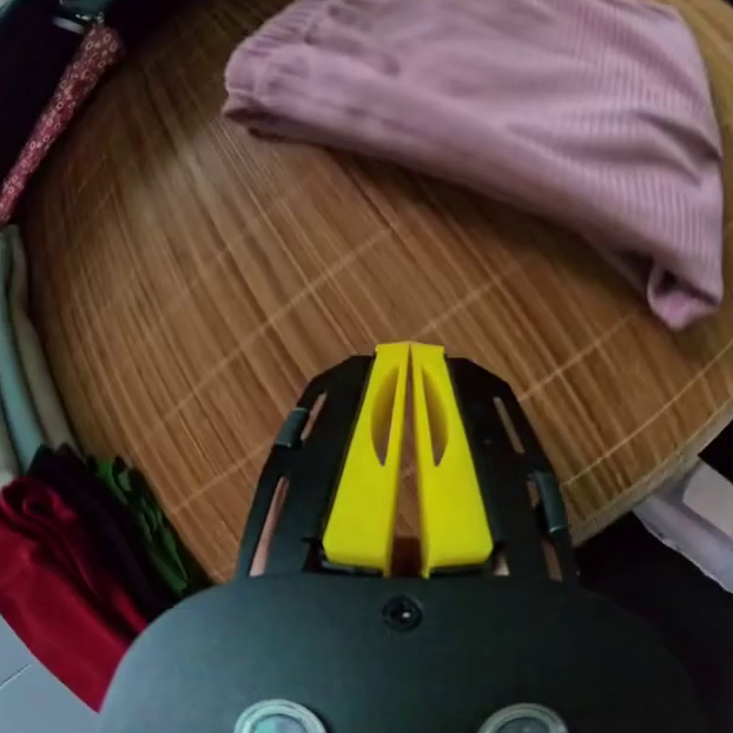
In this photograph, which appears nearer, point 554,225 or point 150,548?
point 554,225

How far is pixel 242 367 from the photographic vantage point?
0.944 feet

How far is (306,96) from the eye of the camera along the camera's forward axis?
188mm

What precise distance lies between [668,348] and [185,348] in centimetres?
43.3

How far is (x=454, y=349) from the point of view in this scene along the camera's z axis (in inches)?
9.52

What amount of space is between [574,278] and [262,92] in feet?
0.915

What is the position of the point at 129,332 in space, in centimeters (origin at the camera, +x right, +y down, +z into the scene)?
(-26.9, -3.5, 32.3)

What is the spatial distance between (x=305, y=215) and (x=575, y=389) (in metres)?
0.259

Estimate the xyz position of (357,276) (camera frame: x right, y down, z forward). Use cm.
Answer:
(-0.8, -7.1, 25.6)

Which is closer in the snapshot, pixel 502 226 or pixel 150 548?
pixel 502 226

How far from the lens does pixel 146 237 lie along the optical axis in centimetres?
30.7

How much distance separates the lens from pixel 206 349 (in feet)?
0.972

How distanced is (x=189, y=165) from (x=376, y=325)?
270 millimetres

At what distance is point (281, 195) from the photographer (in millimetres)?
266

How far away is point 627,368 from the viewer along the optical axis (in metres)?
0.207

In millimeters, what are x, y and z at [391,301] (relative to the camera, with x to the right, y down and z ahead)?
(19, -50, 251)

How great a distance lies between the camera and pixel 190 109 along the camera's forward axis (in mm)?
284

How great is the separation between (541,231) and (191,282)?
0.314 meters

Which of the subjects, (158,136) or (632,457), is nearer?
(632,457)

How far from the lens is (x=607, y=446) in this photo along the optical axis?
215 mm

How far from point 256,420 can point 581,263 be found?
30.0cm
